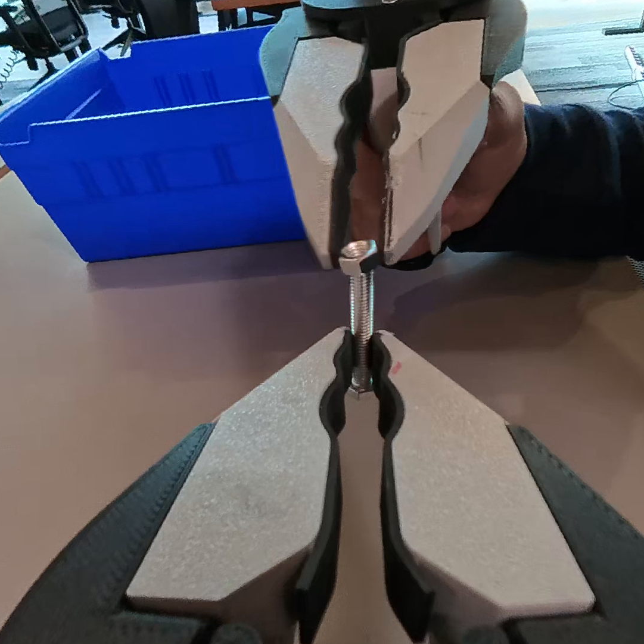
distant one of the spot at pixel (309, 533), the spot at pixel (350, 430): spot at pixel (350, 430)
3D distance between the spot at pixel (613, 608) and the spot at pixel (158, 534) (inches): 2.6
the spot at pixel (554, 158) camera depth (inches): 10.0
